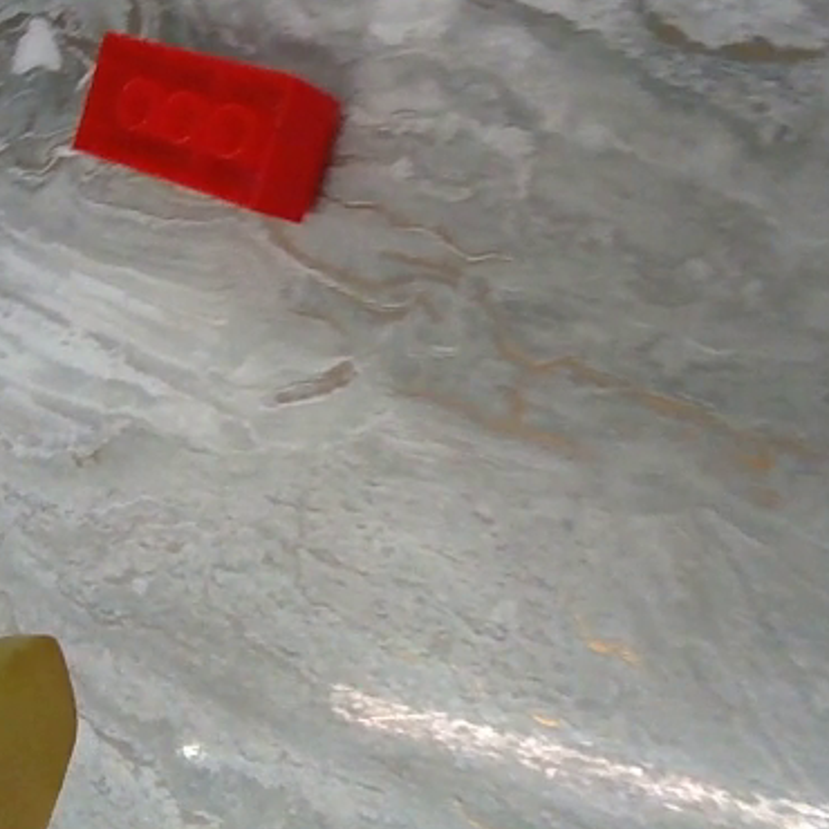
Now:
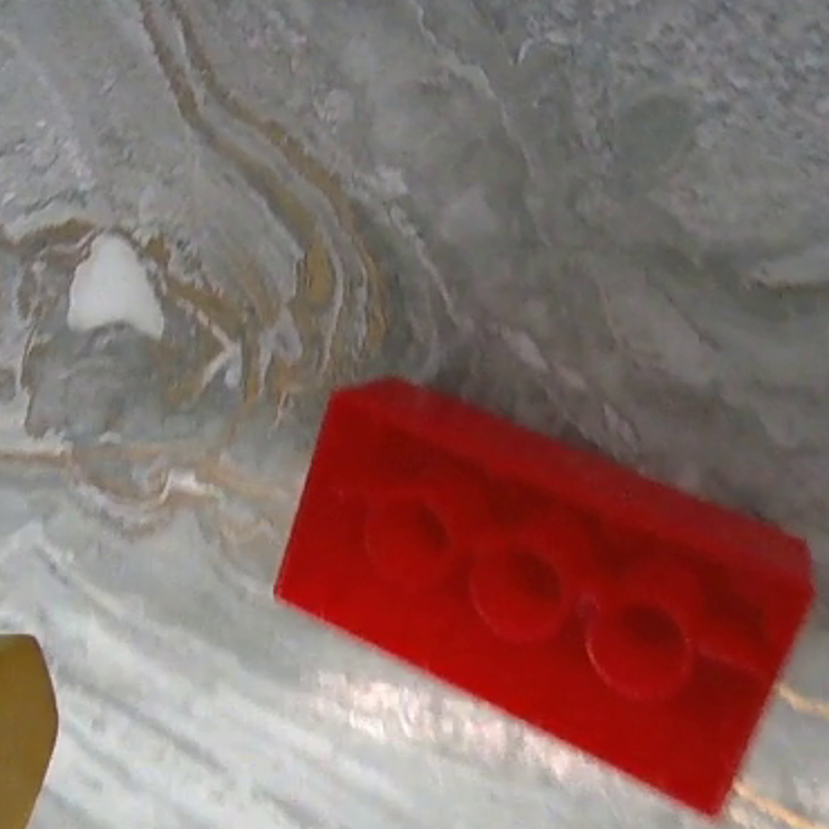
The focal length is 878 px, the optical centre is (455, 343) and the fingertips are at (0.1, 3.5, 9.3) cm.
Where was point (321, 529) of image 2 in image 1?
[96, 110]
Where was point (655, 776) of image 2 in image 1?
[246, 201]
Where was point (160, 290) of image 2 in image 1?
[60, 43]
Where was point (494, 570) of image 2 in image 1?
[170, 112]
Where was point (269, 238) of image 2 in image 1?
[115, 2]
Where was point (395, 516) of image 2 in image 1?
[128, 96]
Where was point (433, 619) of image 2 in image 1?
[144, 143]
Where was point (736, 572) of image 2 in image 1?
[271, 84]
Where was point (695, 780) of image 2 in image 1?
[261, 196]
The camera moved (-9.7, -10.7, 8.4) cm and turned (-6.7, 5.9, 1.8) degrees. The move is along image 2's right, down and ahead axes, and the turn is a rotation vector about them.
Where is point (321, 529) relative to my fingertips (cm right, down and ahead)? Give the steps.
Same point in image 1: (96, 110)
Lens distortion: small
With the camera's turn undone = (96, 110) rotated by (6.7, -5.9, -1.8) degrees = (-41, -5)
Parallax in y = -5 - 529 = -534 px
Pixels from centre = -5 - 343 = -348 px
Depth = (focal length · move down - pixels from centre · move ahead) / parallax = (878 · (-10.7) - (-348) · 8.4) / (-534) = (-9394.6 - (-2923.2)) / (-534) = -6471.4 / (-534) = 12.1 cm
Right of the camera = (x - centre x) · depth / focal length = (321 - 455) · 12.1 / 878 = -1.8 cm
Down from the camera = (y - centre y) · depth / focal length = (529 - 343) · 12.1 / 878 = 2.6 cm
From the fingertips = (right, down, depth) - fingertips = (-1.8, 2.6, 12.1) - (0.1, 3.5, 9.3) = (-1.9, -0.9, 2.8) cm
Between the fingers? no
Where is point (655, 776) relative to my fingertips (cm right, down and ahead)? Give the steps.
Same point in image 1: (246, 201)
Lens distortion: small
With the camera's turn undone = (246, 201) rotated by (6.7, -5.9, -1.8) degrees = (134, 95)
Parallax in y = 95 - 776 = -681 px
Pixels from centre = 95 - 343 = -248 px
Depth = (focal length · move down - pixels from centre · move ahead) / parallax = (878 · (-10.7) - (-248) · 8.4) / (-681) = (-9394.6 - (-2083.2)) / (-681) = -7311.4 / (-681) = 10.7 cm
Right of the camera = (x - centre x) · depth / focal length = (655 - 455) · 10.7 / 878 = 2.4 cm
Down from the camera = (y - centre y) · depth / focal length = (776 - 343) · 10.7 / 878 = 5.3 cm
From the fingertips = (right, down, depth) - fingertips = (2.4, 5.3, 10.7) - (0.1, 3.5, 9.3) = (2.3, 1.8, 1.4) cm
Between the fingers? no
